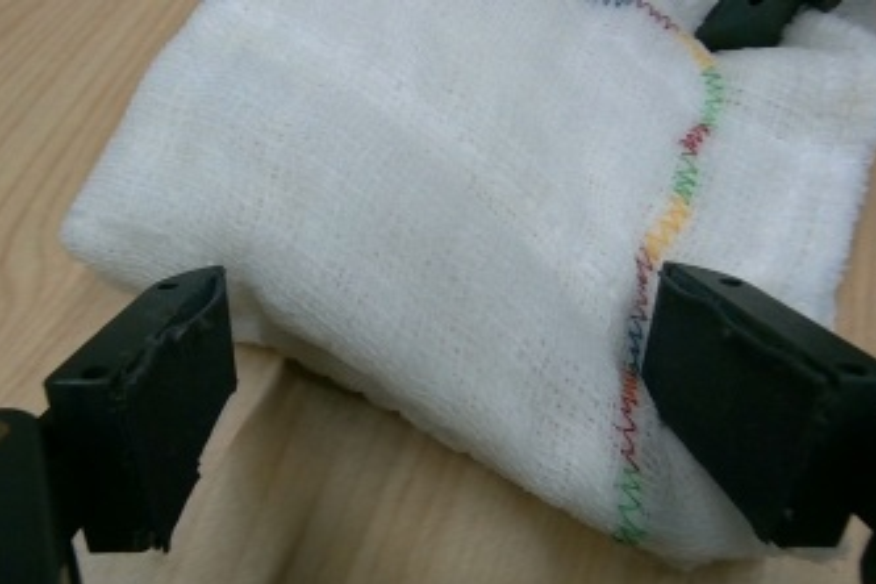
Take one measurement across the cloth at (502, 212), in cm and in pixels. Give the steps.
True size: about 13.1 cm
Edge pixels: (129, 108), (831, 305)
Apparent size = sqrt((831 - 129)^2 + (305 - 108)^2) = 729 px
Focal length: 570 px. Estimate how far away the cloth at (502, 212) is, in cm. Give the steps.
Depth = focal length * true size / apparent size = 570 * 13.1 / 729 = 10.2 cm
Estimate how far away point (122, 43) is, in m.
0.15
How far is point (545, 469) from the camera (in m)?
0.09
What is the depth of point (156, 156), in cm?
10.0
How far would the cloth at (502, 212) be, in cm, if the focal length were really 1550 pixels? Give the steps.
Depth = focal length * true size / apparent size = 1550 * 13.1 / 729 = 27.9 cm
